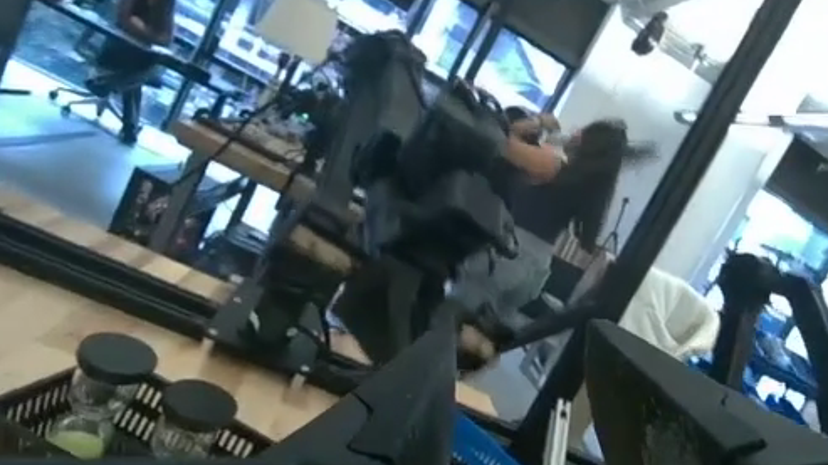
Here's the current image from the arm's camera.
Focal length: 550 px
left or right to line up w/ the black basket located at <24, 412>?
(1) right (2) left
=> (2) left
where's the black cap located at <116, 358> from the tool tip, lateral vertical and depth
(1) right 10 inches / down 5 inches / forward 8 inches (2) left 10 inches / down 5 inches / forward 8 inches (3) left 10 inches / up 5 inches / forward 8 inches (4) right 10 inches / up 5 inches / forward 8 inches
=> (2) left 10 inches / down 5 inches / forward 8 inches
Does the TCP fall short of the black basket after 10 inches along its heading?
(1) No (2) Yes
=> (1) No
in gripper-cam coordinates, is the black basket an up move or a down move?
(1) down (2) up
=> (1) down
